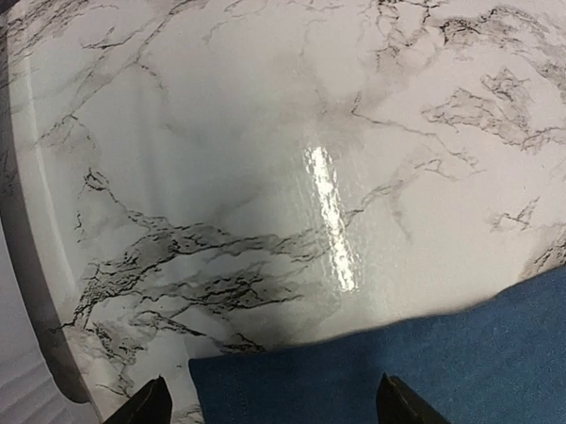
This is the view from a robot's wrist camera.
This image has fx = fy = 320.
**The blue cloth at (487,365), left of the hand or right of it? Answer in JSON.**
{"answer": "right"}

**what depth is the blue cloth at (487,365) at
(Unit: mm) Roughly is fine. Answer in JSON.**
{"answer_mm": 121}

